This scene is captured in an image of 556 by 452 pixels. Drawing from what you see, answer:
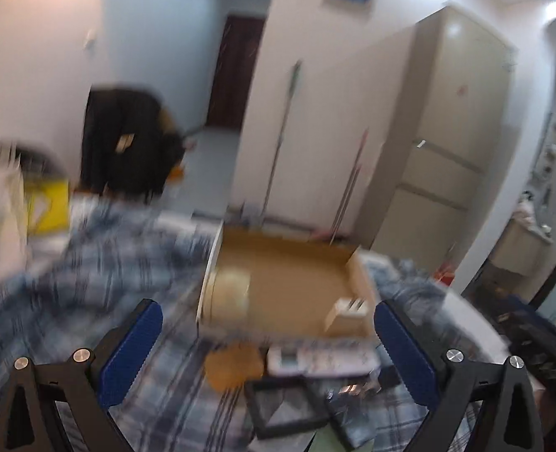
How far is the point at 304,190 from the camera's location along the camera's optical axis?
70.12 inches

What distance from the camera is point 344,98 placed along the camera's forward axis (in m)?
1.444

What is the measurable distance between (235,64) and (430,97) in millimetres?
3594

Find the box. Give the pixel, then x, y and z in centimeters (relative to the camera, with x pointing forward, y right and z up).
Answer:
[290, 270], at (41.4, 2.1, -7.3)

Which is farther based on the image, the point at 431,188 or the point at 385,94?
the point at 385,94

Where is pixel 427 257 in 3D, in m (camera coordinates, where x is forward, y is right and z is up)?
(1.388, 0.931, -0.197)

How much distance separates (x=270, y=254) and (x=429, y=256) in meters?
1.352

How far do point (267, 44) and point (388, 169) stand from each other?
42.63 inches

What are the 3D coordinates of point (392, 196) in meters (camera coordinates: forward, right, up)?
(1.253, 0.609, 0.158)

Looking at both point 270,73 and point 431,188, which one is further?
point 270,73

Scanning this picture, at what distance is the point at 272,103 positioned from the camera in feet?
4.983

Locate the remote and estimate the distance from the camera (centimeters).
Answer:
[319,360], 27.3 centimeters

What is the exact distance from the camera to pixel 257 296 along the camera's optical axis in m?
0.354

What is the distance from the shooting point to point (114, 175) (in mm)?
1249

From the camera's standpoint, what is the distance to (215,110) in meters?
3.979

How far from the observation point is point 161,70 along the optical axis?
2225 mm

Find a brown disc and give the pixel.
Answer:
(234, 366)

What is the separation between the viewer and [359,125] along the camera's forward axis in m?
1.512

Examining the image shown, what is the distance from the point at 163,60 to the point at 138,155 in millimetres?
1799

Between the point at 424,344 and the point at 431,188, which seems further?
the point at 431,188
